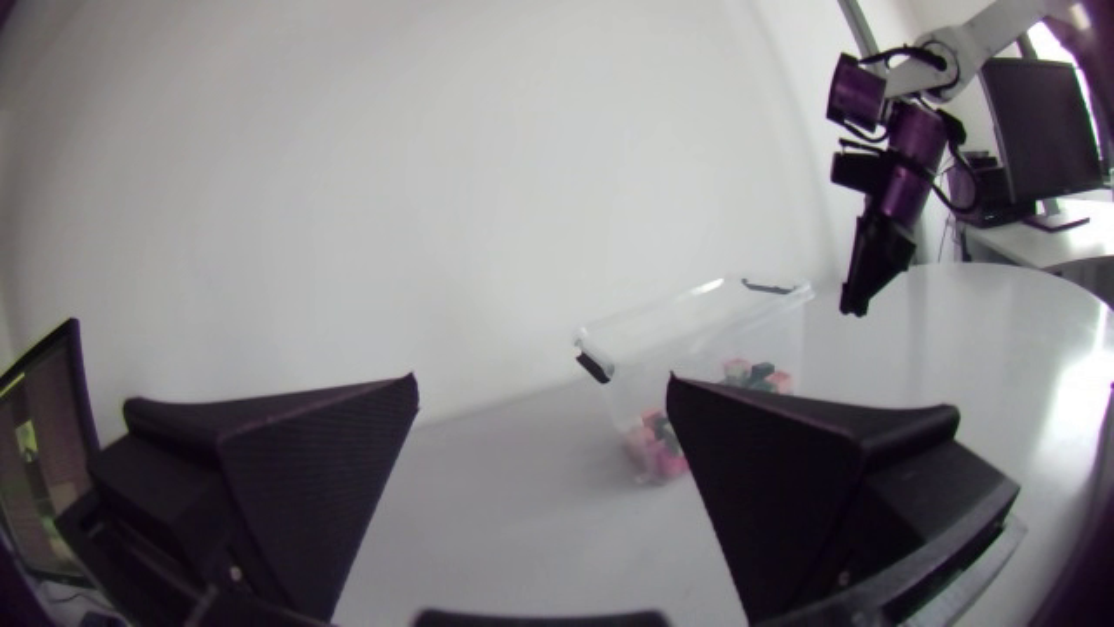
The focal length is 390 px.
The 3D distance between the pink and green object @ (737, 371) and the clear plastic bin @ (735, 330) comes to 6.0 cm.
